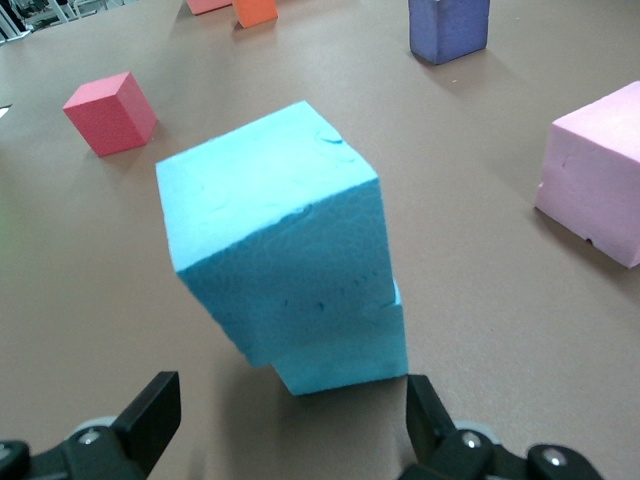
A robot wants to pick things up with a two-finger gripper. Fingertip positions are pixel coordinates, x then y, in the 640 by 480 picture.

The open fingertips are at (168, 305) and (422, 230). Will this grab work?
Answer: Yes

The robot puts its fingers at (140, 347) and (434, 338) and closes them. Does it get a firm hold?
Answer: No

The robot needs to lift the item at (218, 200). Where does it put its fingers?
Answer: [[167, 280], [412, 219]]

